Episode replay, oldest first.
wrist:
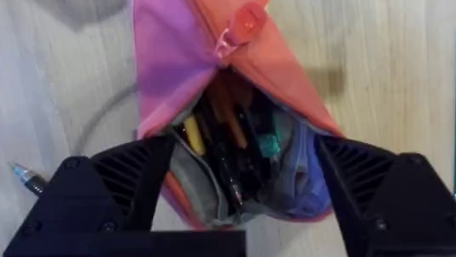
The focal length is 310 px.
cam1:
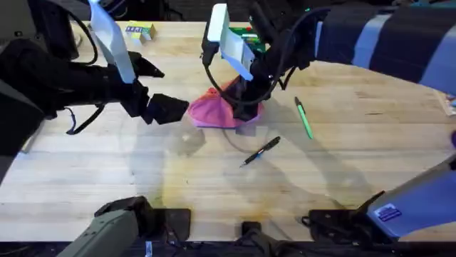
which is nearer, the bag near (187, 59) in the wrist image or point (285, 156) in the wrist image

Closer: the bag near (187, 59) in the wrist image

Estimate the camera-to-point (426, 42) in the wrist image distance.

It's roughly 26.6 cm from the lens.

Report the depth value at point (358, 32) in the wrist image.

The depth is 26.1 cm.

